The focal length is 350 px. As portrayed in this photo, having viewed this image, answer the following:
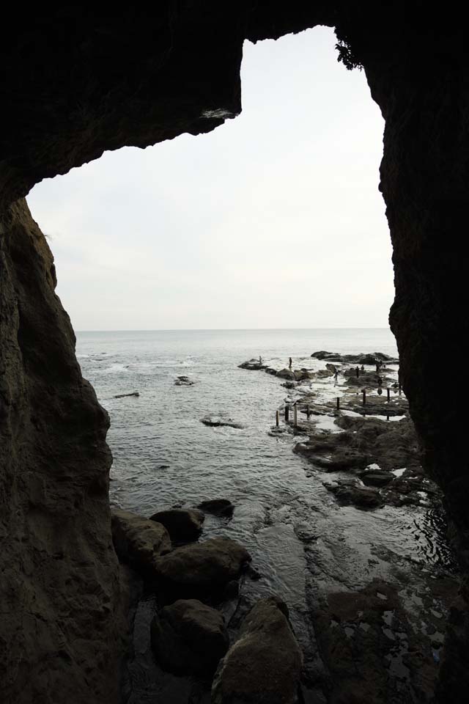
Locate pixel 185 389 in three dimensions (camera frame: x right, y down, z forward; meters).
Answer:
(-6.71, 5.02, 47.22)

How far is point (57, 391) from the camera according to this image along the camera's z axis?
8.05m

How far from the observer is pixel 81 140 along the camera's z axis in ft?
20.6

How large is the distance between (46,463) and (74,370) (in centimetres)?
221

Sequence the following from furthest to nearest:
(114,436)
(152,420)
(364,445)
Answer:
1. (152,420)
2. (114,436)
3. (364,445)

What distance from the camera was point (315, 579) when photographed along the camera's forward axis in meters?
10.6

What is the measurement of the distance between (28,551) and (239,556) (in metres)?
6.57

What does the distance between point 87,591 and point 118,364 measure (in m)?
73.3

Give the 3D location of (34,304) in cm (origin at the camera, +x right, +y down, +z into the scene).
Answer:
(-457, -108, 798)

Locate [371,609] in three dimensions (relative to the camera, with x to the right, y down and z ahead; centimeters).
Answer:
(361, 675, 915)

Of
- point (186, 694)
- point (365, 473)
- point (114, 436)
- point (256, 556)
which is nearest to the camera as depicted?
point (186, 694)

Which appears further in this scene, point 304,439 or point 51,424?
point 304,439

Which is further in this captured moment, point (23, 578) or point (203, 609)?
point (203, 609)

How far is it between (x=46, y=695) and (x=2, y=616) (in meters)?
1.68

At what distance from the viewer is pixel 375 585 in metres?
10.1

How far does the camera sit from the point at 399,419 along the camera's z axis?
2923 centimetres

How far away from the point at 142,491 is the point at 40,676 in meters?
11.6

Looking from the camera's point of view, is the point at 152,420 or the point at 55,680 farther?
the point at 152,420

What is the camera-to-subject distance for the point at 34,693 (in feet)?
17.3

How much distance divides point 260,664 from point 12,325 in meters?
7.67

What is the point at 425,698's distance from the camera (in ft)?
22.1

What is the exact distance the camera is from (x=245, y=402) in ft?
128

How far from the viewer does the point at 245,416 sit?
32.8 meters
